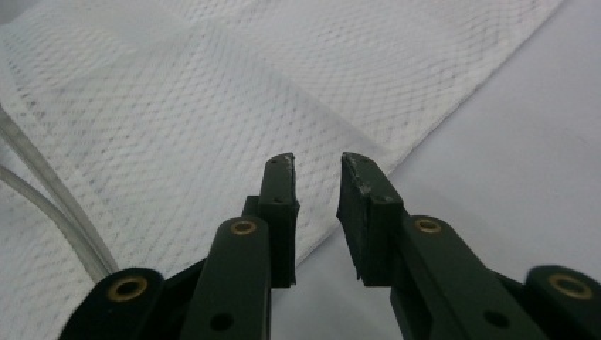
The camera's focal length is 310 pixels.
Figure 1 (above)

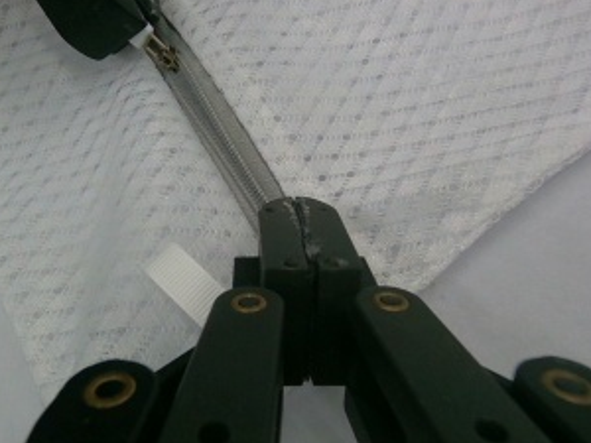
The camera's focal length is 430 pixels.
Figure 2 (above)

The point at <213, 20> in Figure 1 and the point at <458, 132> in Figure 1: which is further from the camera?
That's the point at <213, 20> in Figure 1.
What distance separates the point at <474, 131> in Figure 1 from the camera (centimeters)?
About 14.9 cm.
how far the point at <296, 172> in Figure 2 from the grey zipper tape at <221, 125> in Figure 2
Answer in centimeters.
Estimated: 2.9 cm.
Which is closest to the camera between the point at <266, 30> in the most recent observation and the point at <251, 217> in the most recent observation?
Closer: the point at <251, 217> in the most recent observation
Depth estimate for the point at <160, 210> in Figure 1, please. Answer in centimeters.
It's about 15.1 cm away.
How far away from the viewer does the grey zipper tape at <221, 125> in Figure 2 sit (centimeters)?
Maybe 13.1 cm.
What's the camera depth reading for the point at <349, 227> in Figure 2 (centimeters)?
11.5 cm.
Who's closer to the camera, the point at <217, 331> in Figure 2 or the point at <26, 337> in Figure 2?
The point at <217, 331> in Figure 2 is the nearer one.
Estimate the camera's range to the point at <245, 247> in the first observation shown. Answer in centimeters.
I'd estimate 6.4 cm.
